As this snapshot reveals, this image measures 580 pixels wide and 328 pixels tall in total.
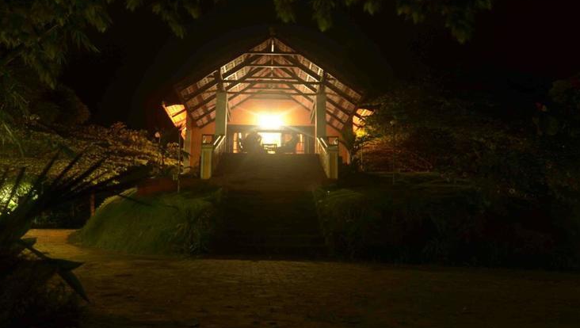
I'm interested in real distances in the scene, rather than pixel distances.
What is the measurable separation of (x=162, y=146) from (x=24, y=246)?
1731 cm

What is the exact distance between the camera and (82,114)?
25.1 m

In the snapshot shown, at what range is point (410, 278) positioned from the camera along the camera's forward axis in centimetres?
786

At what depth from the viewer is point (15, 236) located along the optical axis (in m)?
3.53

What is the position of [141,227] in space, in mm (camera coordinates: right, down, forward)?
(-3710, 1592, 12661)

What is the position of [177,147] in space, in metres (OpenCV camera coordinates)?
(-5.17, -0.74, 23.13)

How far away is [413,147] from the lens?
779 inches

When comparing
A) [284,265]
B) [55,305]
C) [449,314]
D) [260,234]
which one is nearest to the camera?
[55,305]

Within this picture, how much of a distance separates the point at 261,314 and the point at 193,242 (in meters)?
6.71

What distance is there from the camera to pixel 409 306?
543cm

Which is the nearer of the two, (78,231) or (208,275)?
(208,275)

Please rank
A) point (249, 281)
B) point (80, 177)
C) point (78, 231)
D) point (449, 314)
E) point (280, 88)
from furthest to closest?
point (280, 88)
point (78, 231)
point (249, 281)
point (449, 314)
point (80, 177)

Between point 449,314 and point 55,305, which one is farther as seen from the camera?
point 449,314

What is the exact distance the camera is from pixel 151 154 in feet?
69.6

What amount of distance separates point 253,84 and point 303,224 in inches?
573

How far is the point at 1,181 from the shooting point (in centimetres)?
328

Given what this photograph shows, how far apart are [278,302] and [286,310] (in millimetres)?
457

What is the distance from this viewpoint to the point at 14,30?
193 inches

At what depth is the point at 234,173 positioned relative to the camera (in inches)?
744

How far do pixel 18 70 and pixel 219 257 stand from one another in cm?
1069

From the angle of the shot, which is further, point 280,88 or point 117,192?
point 280,88

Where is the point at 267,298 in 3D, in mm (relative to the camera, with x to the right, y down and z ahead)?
(-253, 1508, 5706)

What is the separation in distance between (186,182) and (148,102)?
7957 mm
